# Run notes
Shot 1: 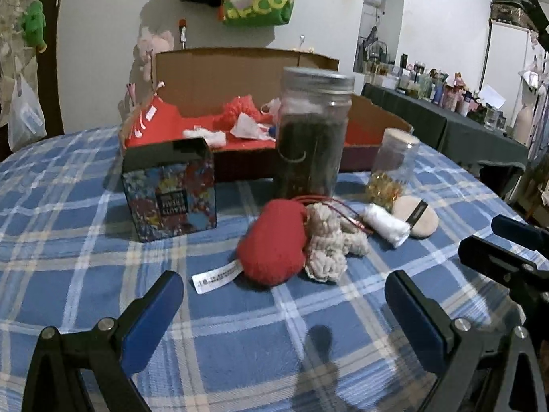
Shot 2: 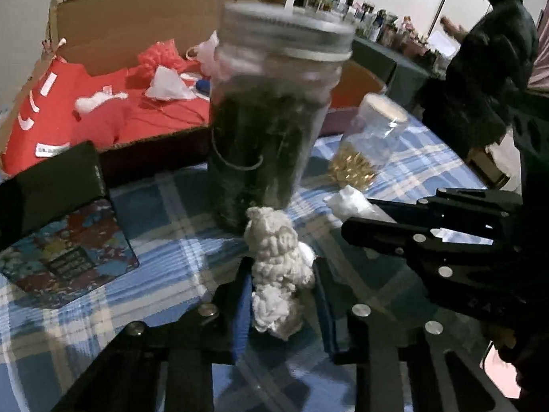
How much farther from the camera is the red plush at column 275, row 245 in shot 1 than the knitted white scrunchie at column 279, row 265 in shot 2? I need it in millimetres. 49
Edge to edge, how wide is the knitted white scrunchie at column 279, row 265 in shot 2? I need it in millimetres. 28
